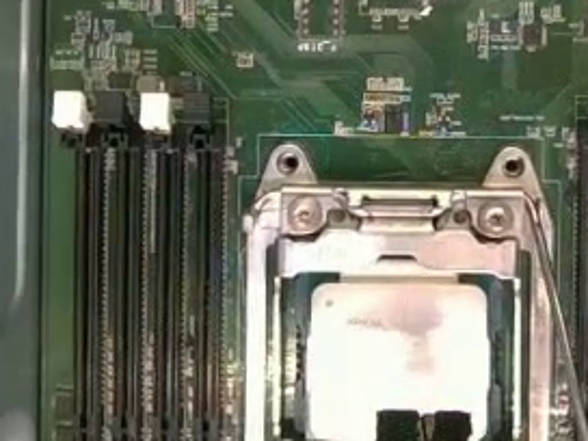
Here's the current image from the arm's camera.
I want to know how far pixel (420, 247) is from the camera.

20.7 cm

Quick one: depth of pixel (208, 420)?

22.4 cm

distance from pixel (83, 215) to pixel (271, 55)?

6.1 cm

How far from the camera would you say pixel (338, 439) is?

21.5 cm

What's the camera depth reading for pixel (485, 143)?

20.9 cm

